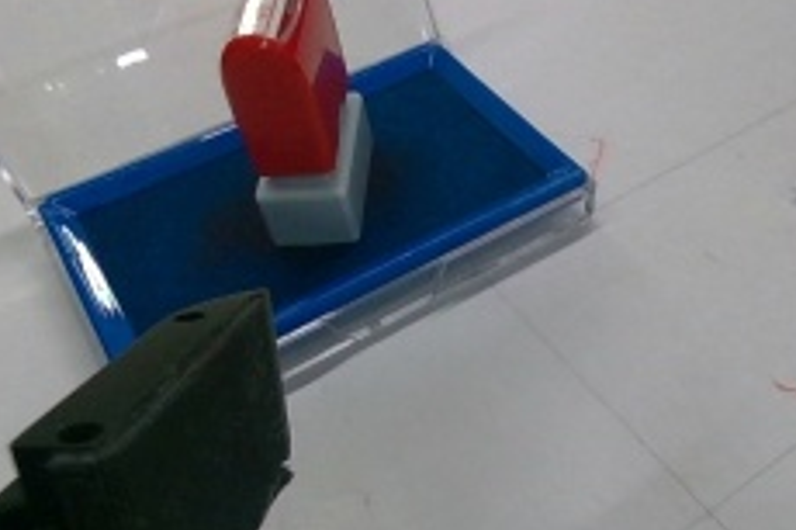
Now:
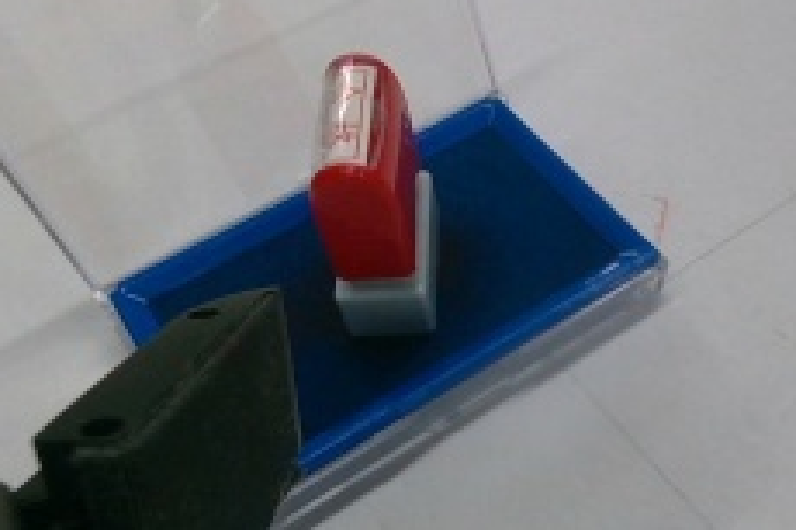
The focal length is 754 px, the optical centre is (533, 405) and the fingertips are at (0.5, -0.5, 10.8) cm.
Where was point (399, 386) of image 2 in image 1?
[317, 287]
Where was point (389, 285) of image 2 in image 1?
[309, 184]
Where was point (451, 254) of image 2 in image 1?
[381, 174]
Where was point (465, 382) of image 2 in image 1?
[386, 287]
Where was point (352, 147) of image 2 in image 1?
[263, 24]
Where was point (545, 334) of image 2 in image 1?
[469, 243]
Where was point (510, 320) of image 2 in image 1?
[435, 231]
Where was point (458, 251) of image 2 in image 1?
[389, 172]
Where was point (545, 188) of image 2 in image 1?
[479, 120]
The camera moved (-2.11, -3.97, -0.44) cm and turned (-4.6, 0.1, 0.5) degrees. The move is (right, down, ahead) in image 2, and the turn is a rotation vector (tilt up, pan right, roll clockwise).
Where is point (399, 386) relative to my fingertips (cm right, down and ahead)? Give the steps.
In image 1: (317, 287)
Lens distortion: small
Corrected for the turn = (317, 287) rotated by (4.6, -0.1, -0.5) degrees = (311, 226)
Parallax in y = 226 - 386 = -160 px
Pixels from centre = 226 - 405 = -179 px
Depth = (focal length * move down - pixels from centre * move ahead) / parallax = (754 * (-3.97) - (-179) * (-0.44)) / (-160) = (-2993.38 - 78.76) / (-160) = -3072.14 / (-160) = 19.2 cm
Right of the camera = (x - centre x) * depth / focal length = (399 - 533) * 19.2 / 754 = -3.4 cm
Down from the camera = (y - centre y) * depth / focal length = (386 - 405) * 19.2 / 754 = -0.5 cm
From the fingertips = (right, down, depth) - fingertips = (-3.4, -0.5, 19.2) - (0.5, -0.5, 10.8) = (-3.9, 0.0, 8.4) cm
Between the fingers? no
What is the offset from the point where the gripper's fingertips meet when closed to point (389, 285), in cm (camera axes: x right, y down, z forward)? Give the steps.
In image 1: (309, 184)
Lens distortion: small
Corrected for the turn = (309, 184) rotated by (4.6, -0.1, -0.5) degrees = (299, 118)
Parallax in y = 118 - 285 = -167 px
Pixels from centre = 118 - 405 = -287 px
Depth = (focal length * move down - pixels from centre * move ahead) / parallax = (754 * (-3.97) - (-287) * (-0.44)) / (-167) = (-2993.38 - 126.28) / (-167) = -3119.66 / (-167) = 18.7 cm
Right of the camera = (x - centre x) * depth / focal length = (389 - 533) * 18.7 / 754 = -3.6 cm
Down from the camera = (y - centre y) * depth / focal length = (285 - 405) * 18.7 / 754 = -3.0 cm
From the fingertips = (right, down, depth) - fingertips = (-3.6, -3.0, 18.7) - (0.5, -0.5, 10.8) = (-4.1, -2.5, 7.9) cm
Between the fingers? no
